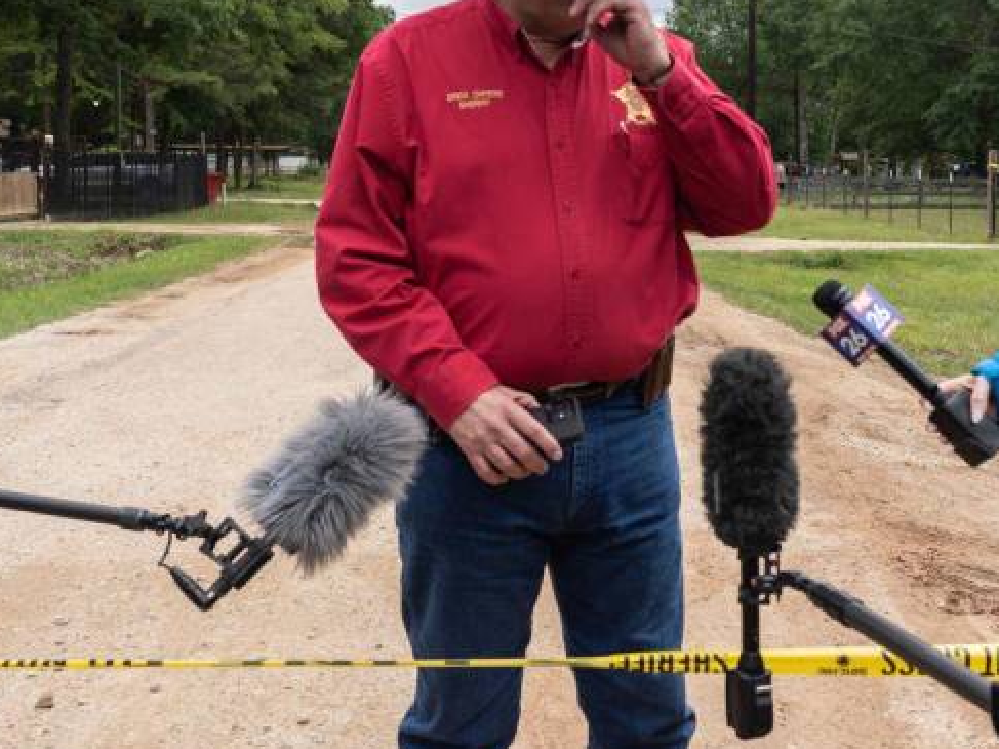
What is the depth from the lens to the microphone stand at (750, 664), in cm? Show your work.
Edge pixels: (753, 556), (748, 740)
Actual span across the line of sight ≈ 32.0 cm
Span in the image = √((753 − 748)² + (740 − 556)²) = 184 px
Focal length ≈ 1320 px
Distance = focal length × actual span ÷ span in the image = 1320 × 32.0 ÷ 184 = 229.6 cm
